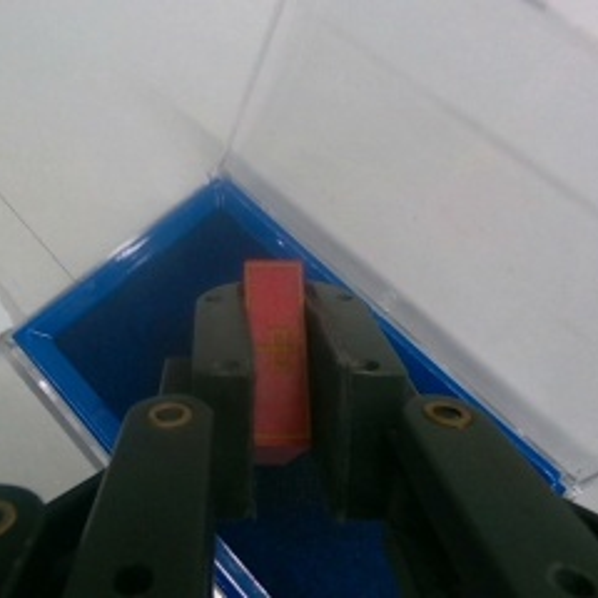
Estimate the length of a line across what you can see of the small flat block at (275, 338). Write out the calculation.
Actual span: about 3.9 cm
Endpoints: (272, 259), (281, 463)
Span in pixels = sqrt((281 - 272)^2 + (463 - 259)^2) = 204 px
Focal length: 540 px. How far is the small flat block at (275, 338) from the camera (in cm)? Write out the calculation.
Distance = focal length * actual span / span in pixels = 540 * 3.9 / 204 = 10.3 cm
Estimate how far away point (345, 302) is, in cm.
9.7
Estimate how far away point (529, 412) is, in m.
0.163
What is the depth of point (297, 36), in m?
0.227
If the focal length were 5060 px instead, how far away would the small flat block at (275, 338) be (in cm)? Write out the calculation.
Distance = focal length * actual span / span in pixels = 5060 * 3.9 / 204 = 96.7 cm
